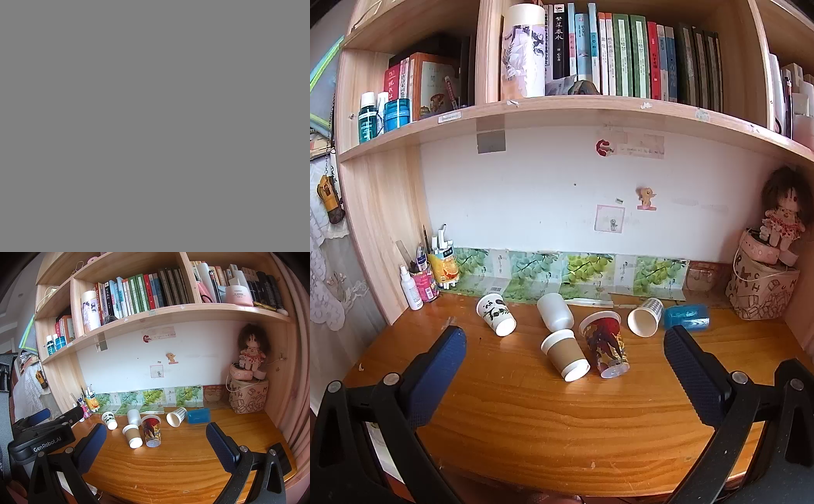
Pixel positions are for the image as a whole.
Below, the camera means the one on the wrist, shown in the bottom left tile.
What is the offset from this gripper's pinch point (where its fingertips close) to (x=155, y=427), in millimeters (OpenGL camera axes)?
(-9, -109, -311)

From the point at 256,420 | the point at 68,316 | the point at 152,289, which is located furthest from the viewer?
the point at 68,316

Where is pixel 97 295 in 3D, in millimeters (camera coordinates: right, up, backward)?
(-249, 388, -332)

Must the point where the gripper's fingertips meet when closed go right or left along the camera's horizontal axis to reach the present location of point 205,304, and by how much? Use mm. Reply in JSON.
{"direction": "right", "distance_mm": 114}

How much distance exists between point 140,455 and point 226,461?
1.332ft

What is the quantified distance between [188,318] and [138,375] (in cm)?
40.8

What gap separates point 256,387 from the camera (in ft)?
1.30

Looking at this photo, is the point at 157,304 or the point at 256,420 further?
the point at 256,420

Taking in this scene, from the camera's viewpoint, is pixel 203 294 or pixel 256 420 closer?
pixel 203 294

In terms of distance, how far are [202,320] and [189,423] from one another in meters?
0.48

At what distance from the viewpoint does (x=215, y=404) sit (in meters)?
0.60

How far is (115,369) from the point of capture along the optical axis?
0.68 meters

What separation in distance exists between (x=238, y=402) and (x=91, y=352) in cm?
88.3

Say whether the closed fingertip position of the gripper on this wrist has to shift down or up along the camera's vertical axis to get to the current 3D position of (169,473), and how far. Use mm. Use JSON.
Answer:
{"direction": "down", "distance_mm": 235}

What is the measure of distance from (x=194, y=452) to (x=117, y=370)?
1.933ft

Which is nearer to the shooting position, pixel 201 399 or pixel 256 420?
pixel 256 420

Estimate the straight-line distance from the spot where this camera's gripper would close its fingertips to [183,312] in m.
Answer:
0.28

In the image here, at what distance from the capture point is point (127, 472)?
1.093 feet

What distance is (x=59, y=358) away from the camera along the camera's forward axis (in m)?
0.54

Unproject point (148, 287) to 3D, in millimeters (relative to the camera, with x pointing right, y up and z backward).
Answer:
(-29, 382, -326)

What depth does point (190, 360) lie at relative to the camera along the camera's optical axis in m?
0.57

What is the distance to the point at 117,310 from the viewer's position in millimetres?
373

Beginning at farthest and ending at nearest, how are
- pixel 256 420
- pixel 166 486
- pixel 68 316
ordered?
pixel 68 316 > pixel 256 420 > pixel 166 486

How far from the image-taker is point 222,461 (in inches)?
2.80

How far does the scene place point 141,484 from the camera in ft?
0.95

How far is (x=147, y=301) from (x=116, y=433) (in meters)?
0.59

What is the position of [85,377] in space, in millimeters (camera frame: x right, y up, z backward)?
(-531, 80, -764)
